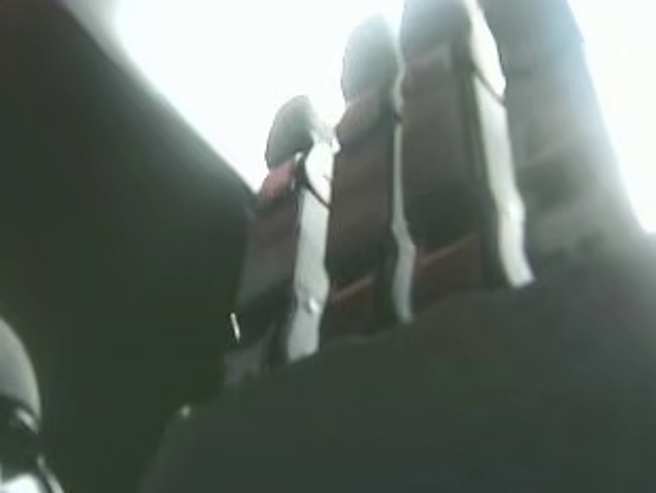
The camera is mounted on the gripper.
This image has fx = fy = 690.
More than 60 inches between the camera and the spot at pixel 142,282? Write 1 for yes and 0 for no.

0

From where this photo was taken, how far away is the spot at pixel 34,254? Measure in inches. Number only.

34.9

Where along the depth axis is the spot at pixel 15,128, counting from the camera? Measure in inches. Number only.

35.1

